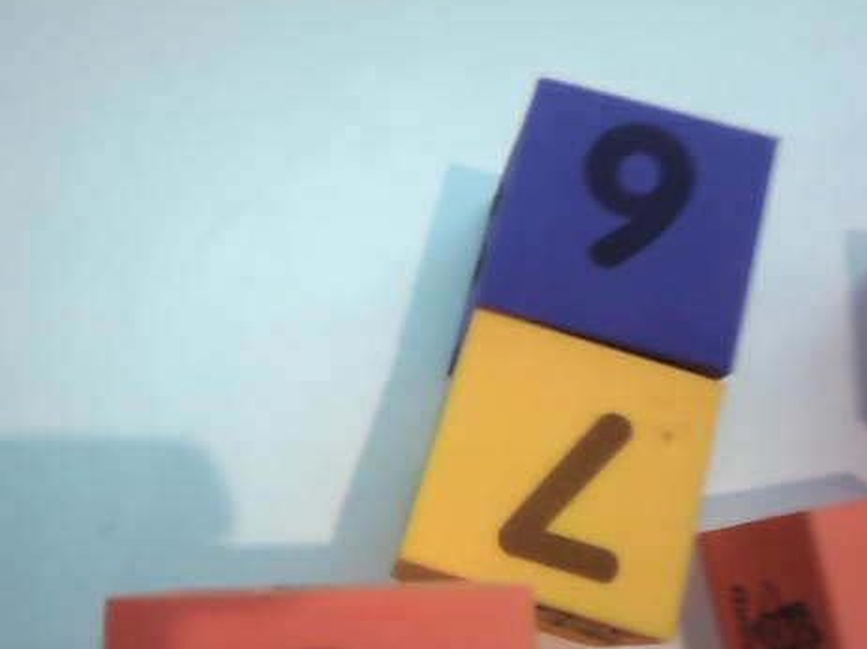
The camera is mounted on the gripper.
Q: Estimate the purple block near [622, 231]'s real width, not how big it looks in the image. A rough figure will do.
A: Roughly 5 cm
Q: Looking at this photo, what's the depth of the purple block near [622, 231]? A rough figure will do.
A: Roughly 16 cm
